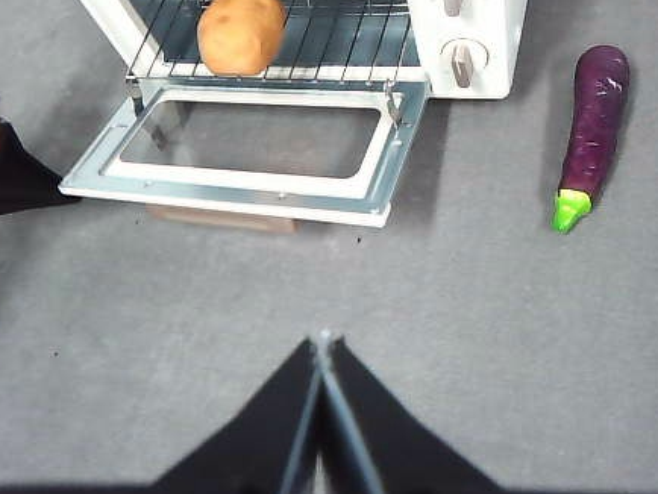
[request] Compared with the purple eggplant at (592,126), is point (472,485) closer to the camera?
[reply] Yes
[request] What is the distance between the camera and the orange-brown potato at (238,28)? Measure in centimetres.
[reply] 52.3 centimetres
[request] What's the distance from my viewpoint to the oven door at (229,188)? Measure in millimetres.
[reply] 564 millimetres
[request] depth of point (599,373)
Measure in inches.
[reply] 18.6 inches
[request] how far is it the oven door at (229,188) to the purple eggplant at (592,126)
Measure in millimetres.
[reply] 291 millimetres
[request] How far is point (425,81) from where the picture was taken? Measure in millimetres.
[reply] 575 millimetres
